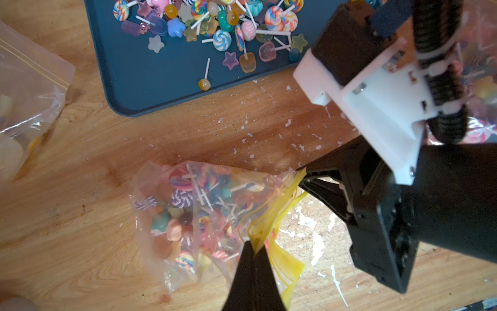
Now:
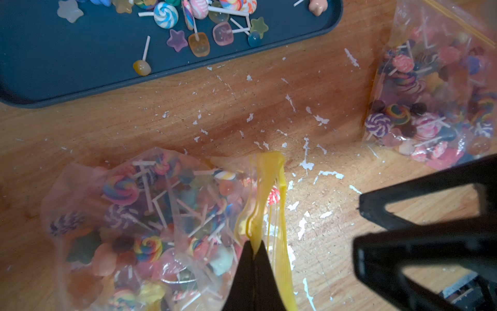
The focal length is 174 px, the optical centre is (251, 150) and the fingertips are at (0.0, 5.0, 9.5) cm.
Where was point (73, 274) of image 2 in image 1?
[154, 237]
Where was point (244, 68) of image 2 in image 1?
[284, 80]
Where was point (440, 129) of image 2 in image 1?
[488, 137]
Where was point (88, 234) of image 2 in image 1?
[162, 211]
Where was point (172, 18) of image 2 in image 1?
[227, 42]
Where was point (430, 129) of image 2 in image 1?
[476, 136]
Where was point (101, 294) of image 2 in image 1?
[171, 253]
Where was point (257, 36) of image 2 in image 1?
[297, 51]
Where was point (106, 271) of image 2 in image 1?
[175, 237]
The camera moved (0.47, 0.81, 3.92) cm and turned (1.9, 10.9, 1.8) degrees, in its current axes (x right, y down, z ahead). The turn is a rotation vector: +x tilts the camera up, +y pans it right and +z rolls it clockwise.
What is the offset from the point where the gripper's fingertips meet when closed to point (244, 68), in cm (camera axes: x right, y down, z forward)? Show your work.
Match in image 1: (284, 80)
Lens distortion: small
Without the rotation = (284, 80) rotated by (-1.9, -10.9, -1.8) degrees = (248, 87)
Disparity in y = 87 - 68 = 19 px
Pixels from centre = 87 - 150 = -63 px
Depth = (focal length × move down - pixels from centre × move ahead) / disparity = (174 × 0.81 - (-63) × 3.92) / 19 = (140.94 - (-246.96)) / 19 = 387.9 / 19 = 20.4 cm
Right of the camera ≈ -0.8 cm
Down from the camera ≈ -8.9 cm
From the fingertips = (right, down, depth) - fingertips = (-0.8, -8.9, 20.4) - (0.0, 5.0, 9.5) = (-0.8, -13.9, 10.9) cm
Between the fingers? no
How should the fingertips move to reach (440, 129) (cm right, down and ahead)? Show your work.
Match in image 1: (488, 137)
Lens distortion: small
Without the rotation = (488, 137) rotated by (-1.9, -10.9, -1.8) degrees = (412, 139)
Disparity in x = 412 - 440 = -28 px
Pixels from centre = 412 - 251 = 161 px
Depth = (focal length × move right - pixels from centre × move ahead) / disparity = (174 × 0.47 - 161 × 3.92) / (-28) = (81.78 - 631.12) / (-28) = -549.34 / (-28) = 19.6 cm
Right of the camera ≈ 21.3 cm
Down from the camera ≈ -2.2 cm
From the fingertips = (right, down, depth) - fingertips = (21.3, -2.2, 19.6) - (0.0, 5.0, 9.5) = (21.3, -7.2, 10.1) cm
Between the fingers? no
